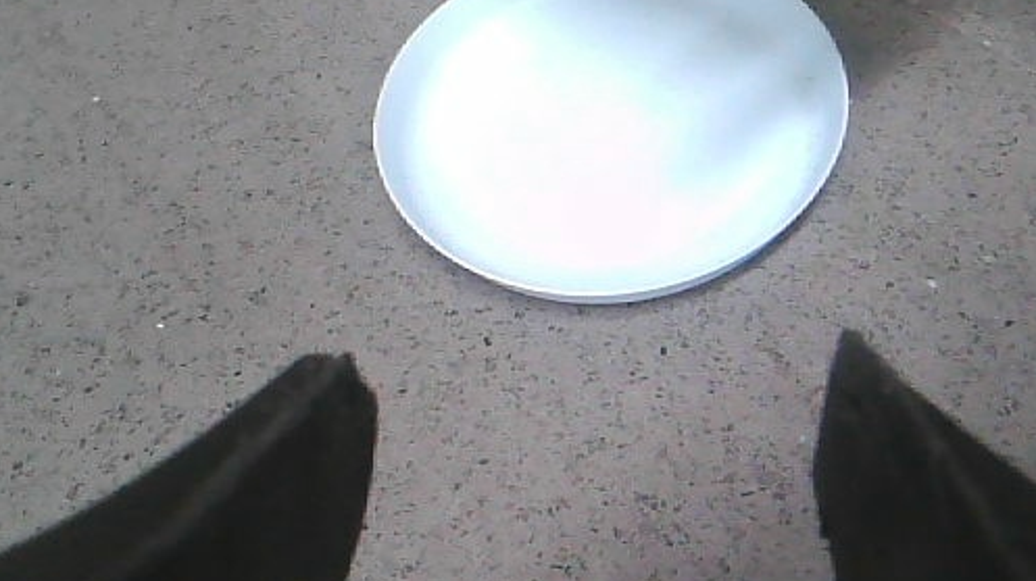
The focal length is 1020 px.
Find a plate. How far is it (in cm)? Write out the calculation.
Pixel: (615, 117)
Edge pixels: (374, 121), (845, 121)
Apparent size = 845 − 374 = 471 px
Physical size ≈ 18.3 cm
Distance = focal length × physical size ÷ apparent size = 1020 × 18.3 ÷ 471 = 39.6 cm
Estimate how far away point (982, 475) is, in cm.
8.8
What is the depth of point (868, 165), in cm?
38.8
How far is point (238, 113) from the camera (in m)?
0.442
